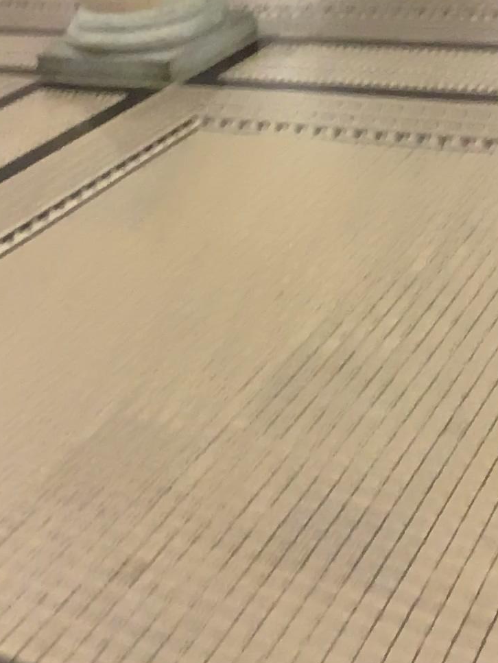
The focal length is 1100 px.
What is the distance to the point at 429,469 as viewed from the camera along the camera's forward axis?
2.17 metres

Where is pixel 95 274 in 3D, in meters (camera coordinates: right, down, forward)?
(-0.44, -0.16, 3.14)

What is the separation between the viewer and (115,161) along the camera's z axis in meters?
3.88

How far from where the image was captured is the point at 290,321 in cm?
273

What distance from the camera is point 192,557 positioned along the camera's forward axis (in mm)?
2050

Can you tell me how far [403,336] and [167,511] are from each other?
2.47 ft

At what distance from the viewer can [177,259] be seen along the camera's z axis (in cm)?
313

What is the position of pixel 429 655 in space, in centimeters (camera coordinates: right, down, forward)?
(29, 51, 178)

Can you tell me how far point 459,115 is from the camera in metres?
3.67

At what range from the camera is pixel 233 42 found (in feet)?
15.2

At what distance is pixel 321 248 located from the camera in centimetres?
304

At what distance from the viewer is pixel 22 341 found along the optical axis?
2857 mm

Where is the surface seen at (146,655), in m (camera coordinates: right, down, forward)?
(-0.16, 0.52, 1.86)
